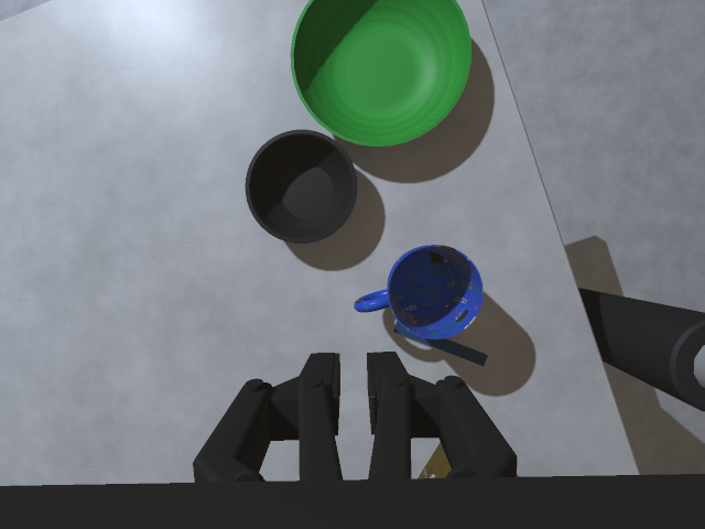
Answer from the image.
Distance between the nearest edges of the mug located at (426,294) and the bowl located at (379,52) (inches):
3.7 in
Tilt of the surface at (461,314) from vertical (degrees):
2°
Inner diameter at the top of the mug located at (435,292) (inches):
2.8 in
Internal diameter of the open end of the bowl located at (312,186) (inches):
3.8 in
